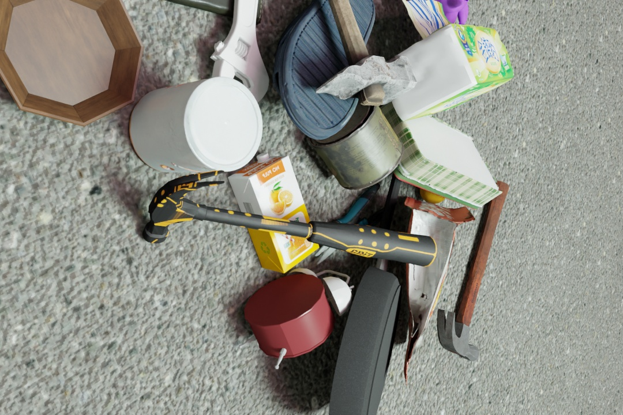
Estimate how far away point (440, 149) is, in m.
0.706
